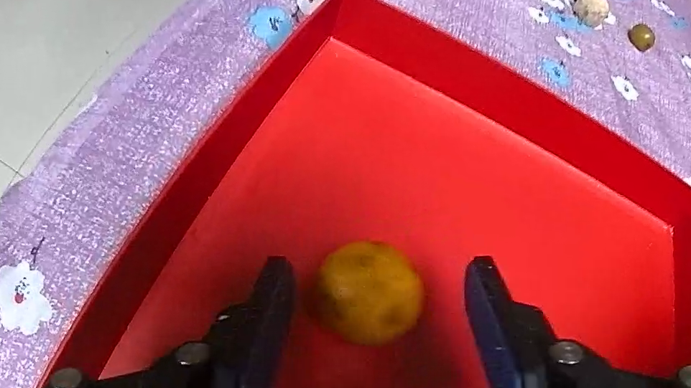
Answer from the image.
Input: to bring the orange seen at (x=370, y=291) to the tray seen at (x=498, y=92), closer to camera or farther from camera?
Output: farther
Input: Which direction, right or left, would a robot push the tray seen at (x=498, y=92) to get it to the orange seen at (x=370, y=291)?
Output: left
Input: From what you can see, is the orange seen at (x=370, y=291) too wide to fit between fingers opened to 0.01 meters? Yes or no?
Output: Yes
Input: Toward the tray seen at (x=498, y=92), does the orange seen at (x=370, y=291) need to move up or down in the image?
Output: up
